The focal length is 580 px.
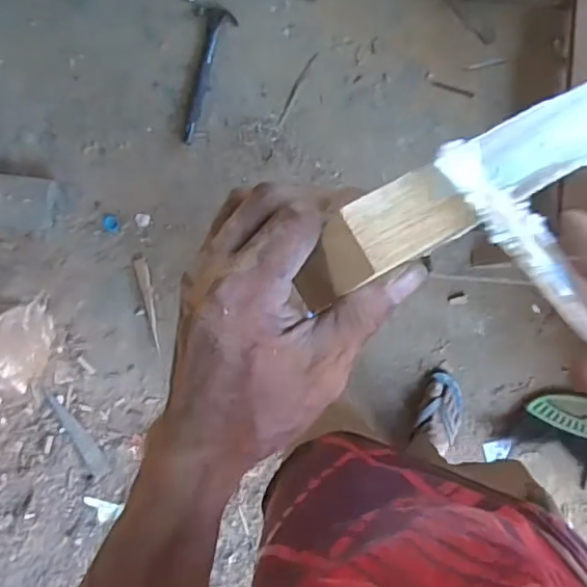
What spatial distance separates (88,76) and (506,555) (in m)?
1.455

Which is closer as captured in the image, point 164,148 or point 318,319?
point 318,319

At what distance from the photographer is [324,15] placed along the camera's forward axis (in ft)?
4.639

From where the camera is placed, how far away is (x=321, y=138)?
4.543ft

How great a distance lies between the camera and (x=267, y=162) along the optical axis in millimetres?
1374

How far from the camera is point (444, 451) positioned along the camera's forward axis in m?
1.244

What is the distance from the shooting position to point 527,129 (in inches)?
9.60

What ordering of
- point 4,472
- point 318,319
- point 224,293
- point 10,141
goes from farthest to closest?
point 10,141, point 4,472, point 318,319, point 224,293

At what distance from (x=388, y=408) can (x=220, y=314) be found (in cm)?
112.5

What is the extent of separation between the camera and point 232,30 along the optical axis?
1.420m

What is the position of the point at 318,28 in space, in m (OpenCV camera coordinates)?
(0.061, -0.636, 1.409)

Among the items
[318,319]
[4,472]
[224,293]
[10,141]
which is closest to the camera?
[224,293]

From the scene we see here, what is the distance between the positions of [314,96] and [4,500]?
113.0cm

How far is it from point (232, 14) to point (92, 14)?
343mm

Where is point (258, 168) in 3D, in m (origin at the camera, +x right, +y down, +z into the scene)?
(-0.080, -0.289, 1.367)

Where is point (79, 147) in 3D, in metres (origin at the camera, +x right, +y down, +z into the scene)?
(-0.502, -0.345, 1.417)

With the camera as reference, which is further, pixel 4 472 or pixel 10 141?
pixel 10 141

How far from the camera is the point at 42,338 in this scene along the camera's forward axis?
4.394 ft

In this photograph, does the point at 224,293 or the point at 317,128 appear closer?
the point at 224,293

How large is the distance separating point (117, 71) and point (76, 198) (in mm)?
343

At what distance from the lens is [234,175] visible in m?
1.364

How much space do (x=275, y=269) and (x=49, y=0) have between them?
4.976 feet

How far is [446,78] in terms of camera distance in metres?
1.387
